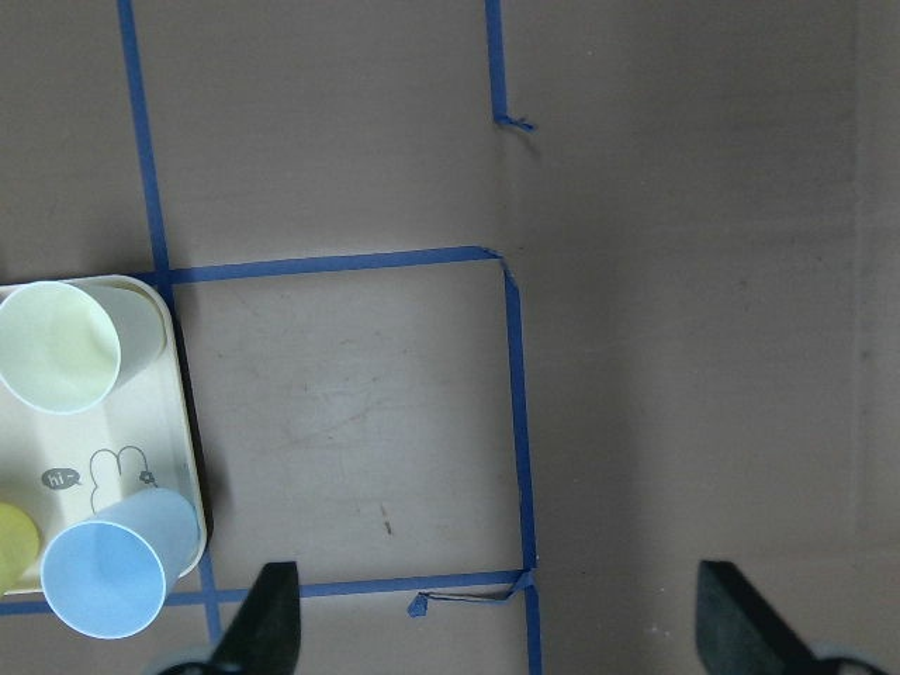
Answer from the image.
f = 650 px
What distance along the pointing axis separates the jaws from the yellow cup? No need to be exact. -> about 260 millimeters
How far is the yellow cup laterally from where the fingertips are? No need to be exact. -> left by 303 millimeters
